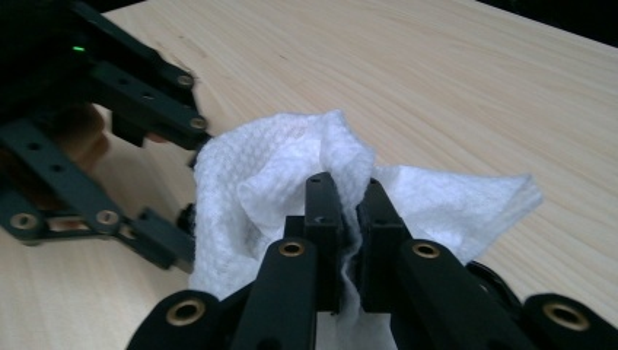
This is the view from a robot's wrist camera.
I need the depth offset of the spot at (381,35) relative to the spot at (474,140), please. I need it in centimetres. Leave out the unit.
10.1
What depth would a depth sensor at the camera report for the spot at (381,333) in centimetres? Leave out the unit.
8.0
Camera distance of the spot at (303,136) in centimetres? Leave out the unit.
9.8
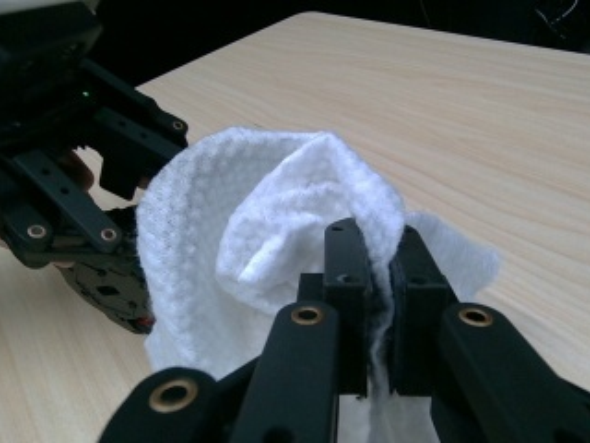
I need the depth offset of the spot at (445,154) relative to the spot at (107,301), please. I need it in centimetres. Leave out the unit.
7.4
What depth would a depth sensor at the camera report for the spot at (124,93) in centimetres? Leave out the unit.
19.4
Camera distance of the spot at (179,72) in centimetres? Leave out the unit.
52.6
